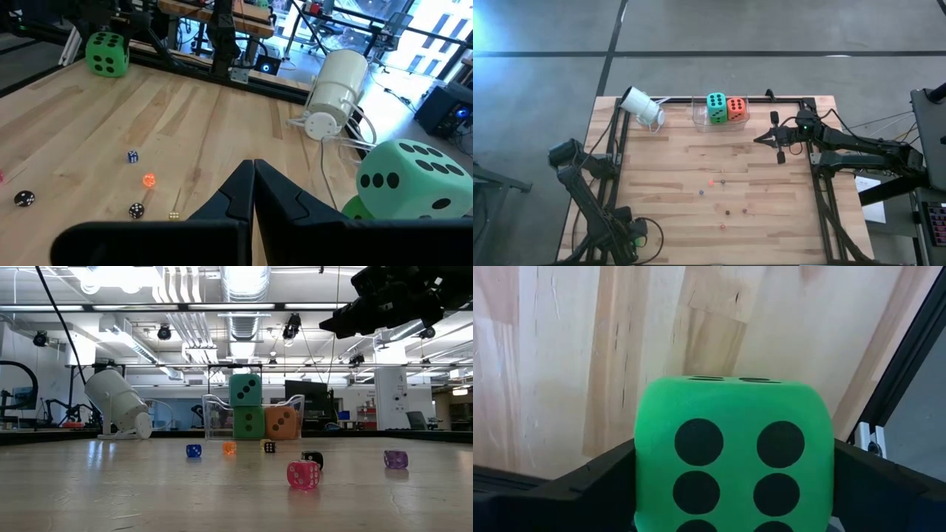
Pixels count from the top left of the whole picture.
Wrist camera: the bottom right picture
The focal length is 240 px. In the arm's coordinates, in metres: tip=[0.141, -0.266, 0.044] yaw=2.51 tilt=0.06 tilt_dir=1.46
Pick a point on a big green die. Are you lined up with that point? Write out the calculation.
Big green die: pixel (733, 458)
Where the gripper would land: (733, 443)
Error right in the picture: about -0.003 m
Error up in the picture: about 0.010 m, after correcting for the viewing angle (in raw pixels, the point is below the landing spot)
Picture right, in the arm's axes = (cos(yaw), sin(yaw)) = (cos(2.51), sin(2.51)) = (-0.807, 0.590)
Picture up, in the arm's axes = (-sin(yaw), cos(yaw)) = (-0.590, -0.807)
Move = error right * picture right + error up * picture up = -0.003 * (-0.807, 0.590) + 0.010 * (-0.590, -0.807) = (-0.003, -0.010) m
Target = tip + move = (0.141, -0.266) + (-0.003, -0.010) = (0.138, -0.276) m
Distance to move = sqrt((-0.003)^2 + (-0.010)^2) = 0.010 m
Lined up (within 0.02 m)? 0.010 < 0.02, so yes
